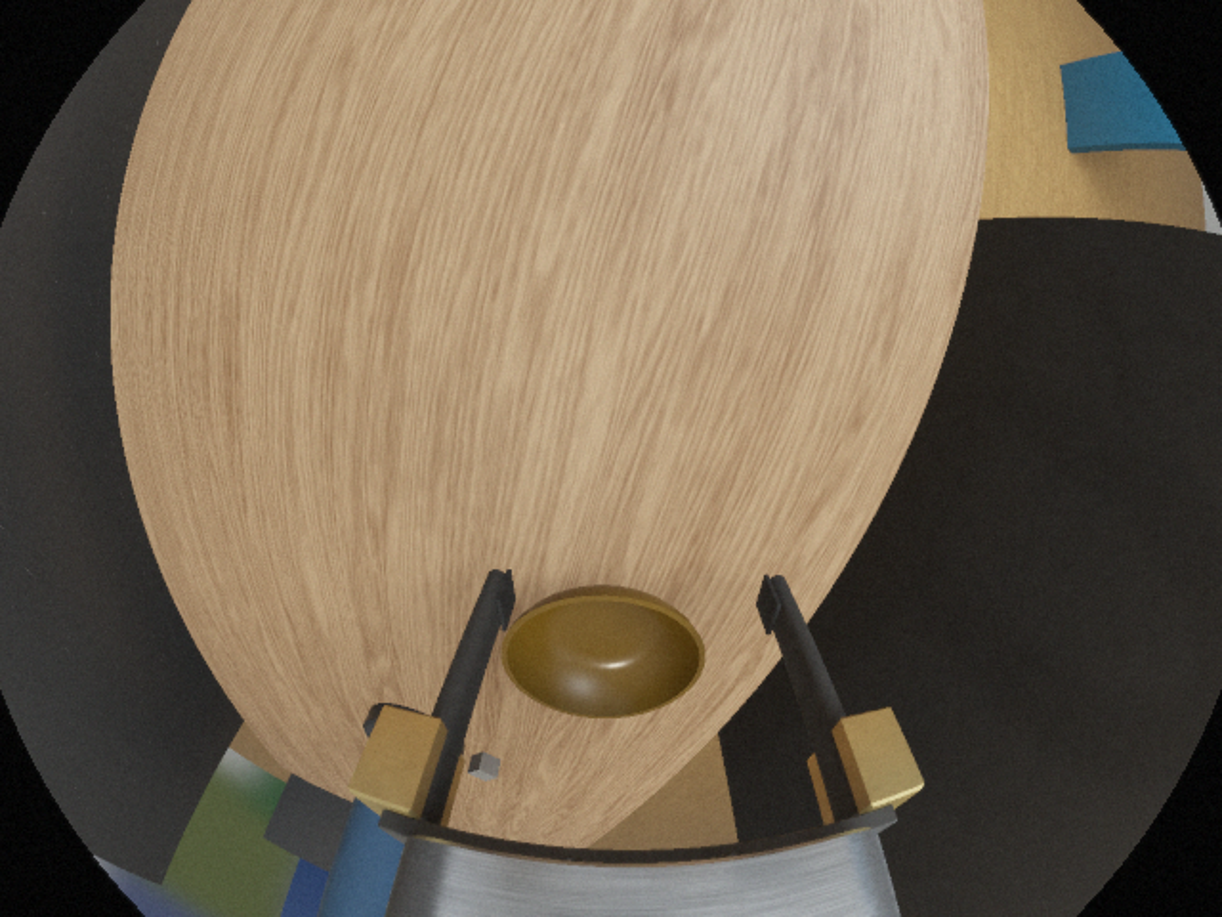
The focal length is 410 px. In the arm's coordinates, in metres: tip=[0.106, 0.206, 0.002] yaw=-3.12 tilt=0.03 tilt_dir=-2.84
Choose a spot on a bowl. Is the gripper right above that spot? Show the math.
Bowl: pixel (602, 652)
Spot straight below the gripper: (635, 554)
Gap right in the picture ~ -0.014 m
Gap up in the picture ~ -0.067 m
Picture right, in the arm's axes = (cos(yaw), sin(yaw)) = (cos(-3.12), sin(-3.12)) = (-1.000, -0.022)
Picture up, in the arm's axes = (-sin(yaw), cos(yaw)) = (0.022, -1.000)
Move = gap right * picture right + gap up * picture up = -0.014 * (-1.000, -0.022) + (-0.067) * (0.022, -1.000) = (0.013, 0.067) m
New position = tip + move = (0.106, 0.206) + (0.013, 0.067) = (0.119, 0.273) m
Length of the move = sqrt(0.013**2 + 0.067**2) = 0.068 m
Lined up (within 0.02 m)? 0.068 >= 0.02, so no
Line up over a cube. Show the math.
Cube: pixel (484, 767)
Spot straight below the gripper: (635, 554)
Gap right in the picture ~ -0.114 m
Gap up in the picture ~ -0.230 m
Picture right, in the arm's axes = (cos(yaw), sin(yaw)) = (cos(-3.12), sin(-3.12)) = (-1.000, -0.022)
Picture up, in the arm's axes = (-sin(yaw), cos(yaw)) = (0.022, -1.000)
Move = gap right * picture right + gap up * picture up = -0.114 * (-1.000, -0.022) + (-0.230) * (0.022, -1.000) = (0.109, 0.233) m
New position = tip + move = (0.106, 0.206) + (0.109, 0.233) = (0.215, 0.439) m
Length of the move = sqrt(0.109**2 + 0.233**2) = 0.257 m
Lined up to begin with (within 0.02 m)? 0.257 >= 0.02, so no
